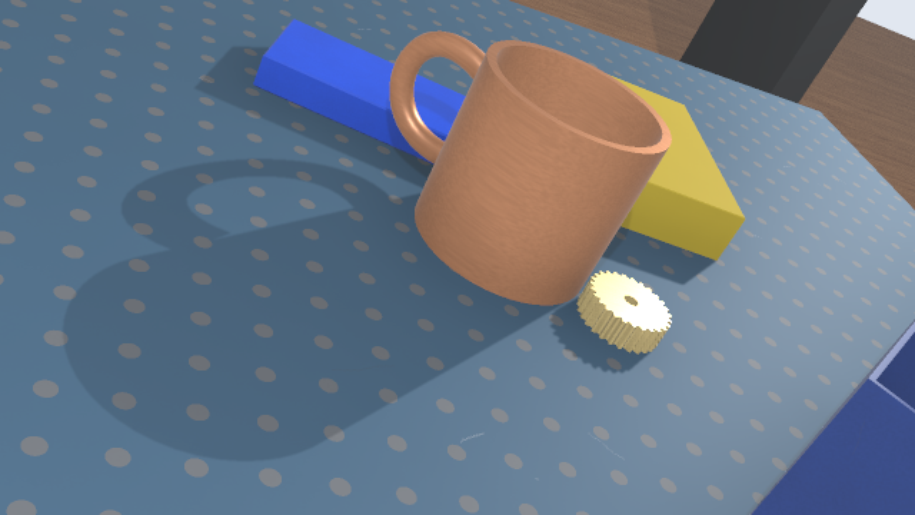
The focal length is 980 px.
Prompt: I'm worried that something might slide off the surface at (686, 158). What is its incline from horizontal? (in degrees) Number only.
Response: 0

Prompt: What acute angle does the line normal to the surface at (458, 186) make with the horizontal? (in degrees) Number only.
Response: 0

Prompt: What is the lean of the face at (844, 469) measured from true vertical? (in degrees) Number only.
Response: 0

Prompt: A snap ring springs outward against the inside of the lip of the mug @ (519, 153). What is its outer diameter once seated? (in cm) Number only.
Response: 6.7

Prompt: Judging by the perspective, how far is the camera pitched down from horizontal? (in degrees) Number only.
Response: 30

